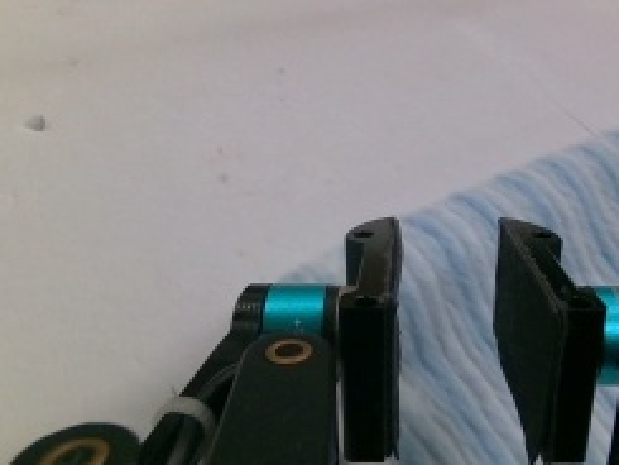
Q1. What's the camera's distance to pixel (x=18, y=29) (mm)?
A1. ~214 millimetres

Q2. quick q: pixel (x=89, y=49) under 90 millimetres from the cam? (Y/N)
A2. N

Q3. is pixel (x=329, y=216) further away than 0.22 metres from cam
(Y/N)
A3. N

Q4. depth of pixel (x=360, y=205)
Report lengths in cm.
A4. ~18 centimetres

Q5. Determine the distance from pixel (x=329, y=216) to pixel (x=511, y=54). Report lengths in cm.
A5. ~14 centimetres

